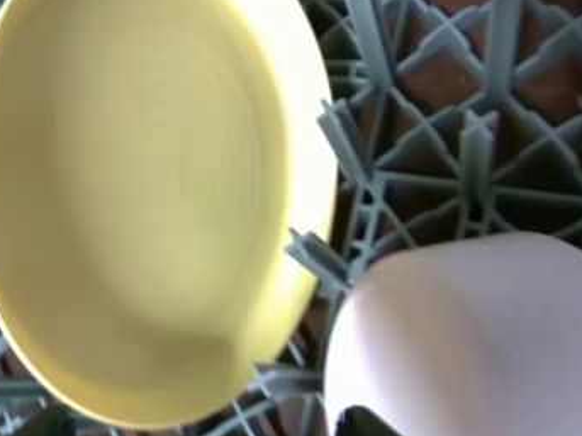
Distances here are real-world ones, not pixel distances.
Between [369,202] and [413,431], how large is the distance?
140 millimetres

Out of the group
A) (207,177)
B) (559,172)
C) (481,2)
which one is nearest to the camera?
(207,177)

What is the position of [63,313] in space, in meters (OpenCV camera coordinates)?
(-0.076, 0.032, 0.173)

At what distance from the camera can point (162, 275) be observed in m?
0.221

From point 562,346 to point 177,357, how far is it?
13.8cm

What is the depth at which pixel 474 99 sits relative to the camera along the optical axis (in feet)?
0.928

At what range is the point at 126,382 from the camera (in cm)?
19.5

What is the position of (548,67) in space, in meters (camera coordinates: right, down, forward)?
(0.116, -0.069, 0.280)

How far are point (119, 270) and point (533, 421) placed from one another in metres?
0.141

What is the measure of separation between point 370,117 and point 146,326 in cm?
15.9

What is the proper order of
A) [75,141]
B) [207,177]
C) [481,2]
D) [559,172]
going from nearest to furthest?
[75,141] < [207,177] < [559,172] < [481,2]

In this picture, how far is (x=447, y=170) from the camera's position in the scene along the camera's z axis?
0.279 meters

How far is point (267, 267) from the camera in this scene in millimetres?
261

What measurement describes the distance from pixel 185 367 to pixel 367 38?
164 mm

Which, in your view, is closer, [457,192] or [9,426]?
[457,192]

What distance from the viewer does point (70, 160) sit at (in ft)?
0.580

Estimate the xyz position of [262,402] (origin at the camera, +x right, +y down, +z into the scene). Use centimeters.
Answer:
(-1.5, 9.1, 26.9)

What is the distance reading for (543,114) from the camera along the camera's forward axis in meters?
0.277

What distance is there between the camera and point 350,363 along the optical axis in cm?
20.2

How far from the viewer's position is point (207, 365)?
0.765 feet

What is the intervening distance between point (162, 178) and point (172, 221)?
1.9 cm

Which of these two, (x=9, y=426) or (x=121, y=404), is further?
(x=9, y=426)

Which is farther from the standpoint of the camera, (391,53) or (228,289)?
(391,53)
